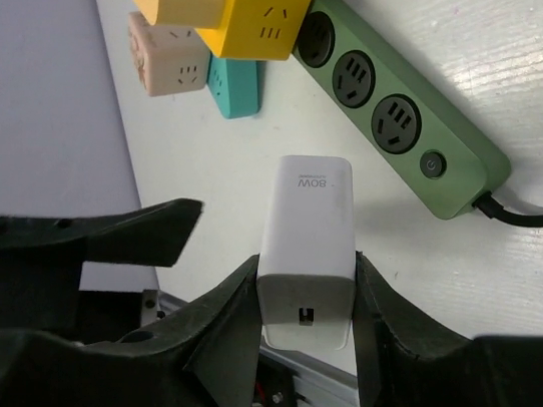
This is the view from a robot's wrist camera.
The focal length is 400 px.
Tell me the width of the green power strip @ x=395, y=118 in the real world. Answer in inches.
2.0
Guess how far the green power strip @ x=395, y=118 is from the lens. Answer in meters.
0.242
